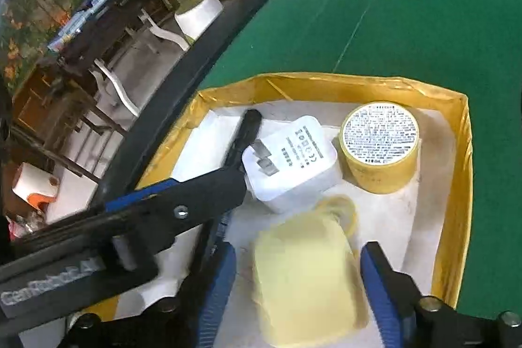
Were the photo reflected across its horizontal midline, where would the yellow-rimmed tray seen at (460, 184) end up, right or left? right
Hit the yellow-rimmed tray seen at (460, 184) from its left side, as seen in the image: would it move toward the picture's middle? no
